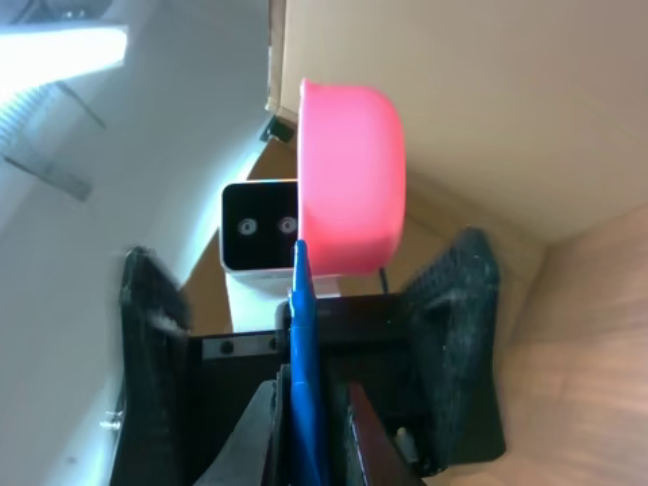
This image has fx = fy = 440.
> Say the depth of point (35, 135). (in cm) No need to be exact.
234
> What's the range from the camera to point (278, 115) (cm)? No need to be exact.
116
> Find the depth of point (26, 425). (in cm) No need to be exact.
221
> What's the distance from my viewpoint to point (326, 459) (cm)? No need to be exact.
8
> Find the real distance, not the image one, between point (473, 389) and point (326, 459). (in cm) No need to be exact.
6
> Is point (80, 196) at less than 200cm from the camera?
no
